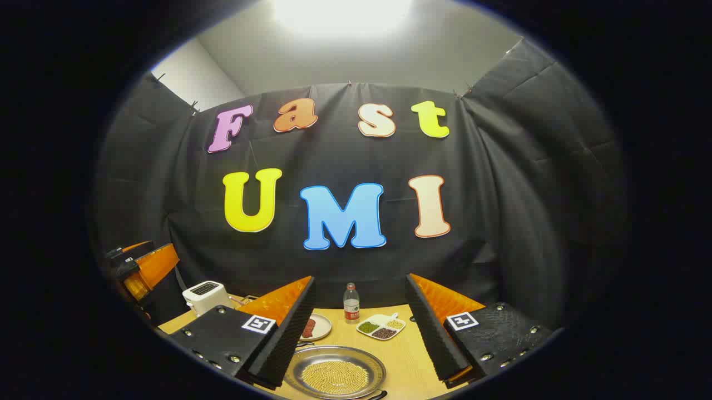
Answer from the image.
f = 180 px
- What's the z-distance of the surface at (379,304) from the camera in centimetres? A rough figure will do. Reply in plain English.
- From the viewpoint of this photo, the surface at (379,304) is 69cm away.
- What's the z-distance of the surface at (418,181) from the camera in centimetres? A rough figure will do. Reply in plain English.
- From the viewpoint of this photo, the surface at (418,181) is 76cm away.
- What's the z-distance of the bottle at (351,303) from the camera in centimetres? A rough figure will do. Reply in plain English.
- From the viewpoint of this photo, the bottle at (351,303) is 58cm away.
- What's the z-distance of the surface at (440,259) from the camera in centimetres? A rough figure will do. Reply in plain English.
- From the viewpoint of this photo, the surface at (440,259) is 71cm away.
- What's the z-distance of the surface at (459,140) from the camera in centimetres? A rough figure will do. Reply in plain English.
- From the viewpoint of this photo, the surface at (459,140) is 79cm away.
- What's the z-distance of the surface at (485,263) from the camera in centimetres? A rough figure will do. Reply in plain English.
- From the viewpoint of this photo, the surface at (485,263) is 65cm away.
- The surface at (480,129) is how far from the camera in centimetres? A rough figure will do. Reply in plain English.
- Judging by eye, the surface at (480,129) is 75cm from the camera.
